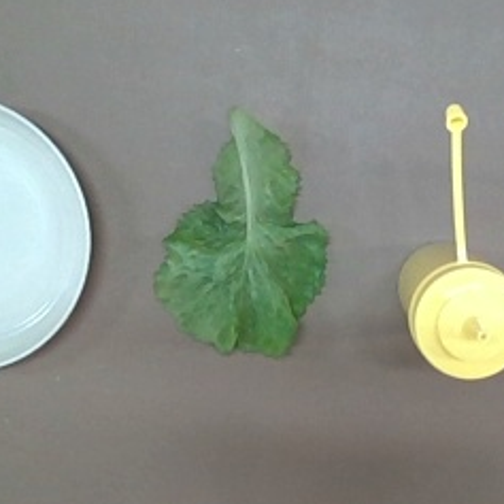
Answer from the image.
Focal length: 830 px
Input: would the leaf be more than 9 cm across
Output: Yes
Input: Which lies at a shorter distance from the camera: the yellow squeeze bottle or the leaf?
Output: The yellow squeeze bottle
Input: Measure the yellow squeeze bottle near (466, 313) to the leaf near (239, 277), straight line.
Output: 21.4 cm
